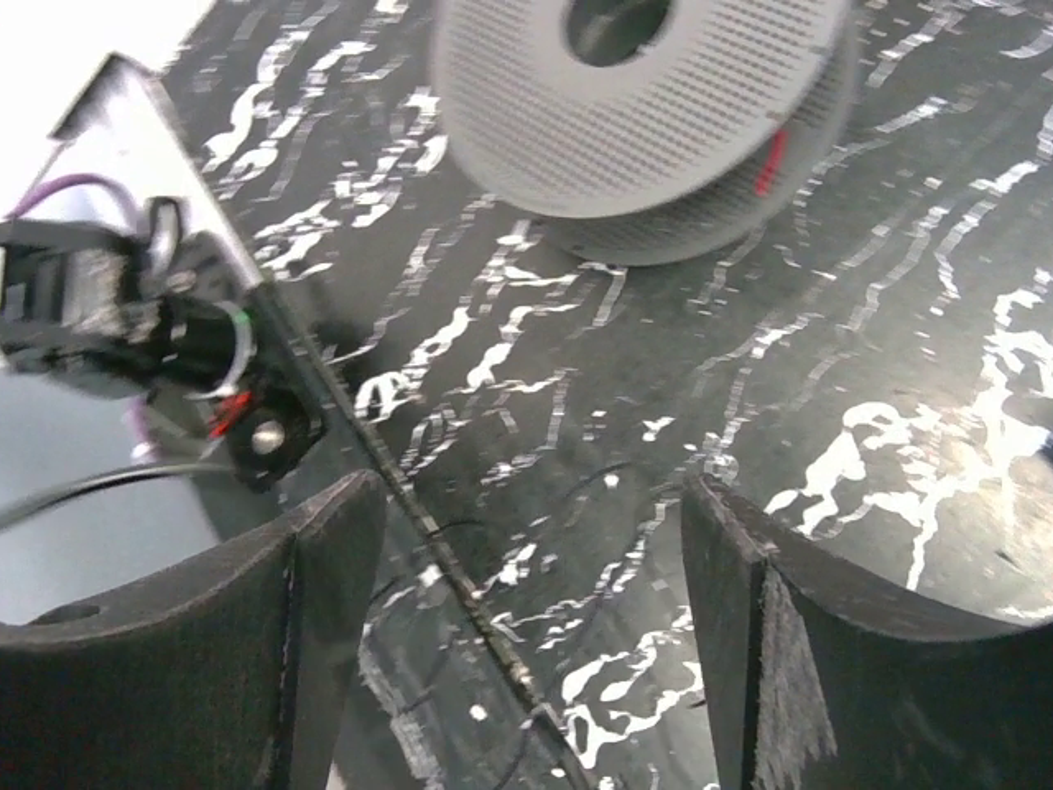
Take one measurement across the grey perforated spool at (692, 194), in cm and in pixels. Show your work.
Physical span ≈ 14.8 cm
Opposite edges: (590, 259), (854, 94)
Apparent span = √((854 − 590)² + (259 − 94)²) = 311 px
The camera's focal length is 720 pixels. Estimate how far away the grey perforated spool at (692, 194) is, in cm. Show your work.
Distance from the camera = focal length × physical span ÷ apparent span = 720 × 14.8 ÷ 311 = 34.3 cm
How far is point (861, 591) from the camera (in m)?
0.081
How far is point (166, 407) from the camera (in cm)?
50.6
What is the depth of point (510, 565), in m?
0.372
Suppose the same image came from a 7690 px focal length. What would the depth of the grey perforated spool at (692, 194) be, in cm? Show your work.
Distance from the camera = focal length × physical span ÷ apparent span = 7690 × 14.8 ÷ 311 = 366.0 cm
